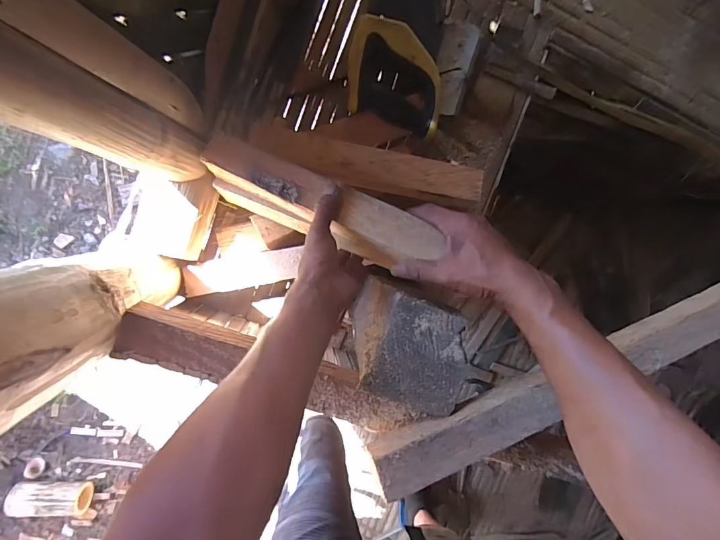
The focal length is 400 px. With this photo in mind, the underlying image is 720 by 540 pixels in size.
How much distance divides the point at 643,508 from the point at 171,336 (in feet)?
1.316

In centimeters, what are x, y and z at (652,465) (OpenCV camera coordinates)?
(19.4, 13.0, 26.5)

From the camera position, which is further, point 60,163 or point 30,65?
point 60,163

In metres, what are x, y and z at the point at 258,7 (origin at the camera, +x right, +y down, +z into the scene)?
(-0.133, -0.347, 0.528)

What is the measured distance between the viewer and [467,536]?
49.65 inches

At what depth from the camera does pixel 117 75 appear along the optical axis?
0.351 meters

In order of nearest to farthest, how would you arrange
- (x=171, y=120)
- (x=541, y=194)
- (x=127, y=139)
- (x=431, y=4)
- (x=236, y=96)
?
(x=127, y=139) → (x=171, y=120) → (x=236, y=96) → (x=431, y=4) → (x=541, y=194)

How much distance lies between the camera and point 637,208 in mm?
1216

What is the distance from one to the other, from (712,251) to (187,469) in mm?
1666

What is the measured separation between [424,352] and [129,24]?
0.413m

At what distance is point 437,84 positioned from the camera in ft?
1.942

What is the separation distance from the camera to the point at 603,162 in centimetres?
109.4

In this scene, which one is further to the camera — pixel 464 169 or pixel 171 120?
pixel 464 169

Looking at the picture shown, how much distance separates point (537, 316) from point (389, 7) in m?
0.498

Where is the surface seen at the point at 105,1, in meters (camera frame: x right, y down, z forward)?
(-0.212, -0.223, 0.334)

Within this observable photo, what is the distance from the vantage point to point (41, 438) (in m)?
1.385

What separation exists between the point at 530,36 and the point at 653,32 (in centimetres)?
23.1

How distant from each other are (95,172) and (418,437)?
4.582 feet

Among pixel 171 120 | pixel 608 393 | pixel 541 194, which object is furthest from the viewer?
pixel 541 194

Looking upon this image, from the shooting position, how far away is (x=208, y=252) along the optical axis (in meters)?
0.622

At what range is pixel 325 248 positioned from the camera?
16.49 inches

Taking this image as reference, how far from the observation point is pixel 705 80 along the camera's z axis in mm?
749
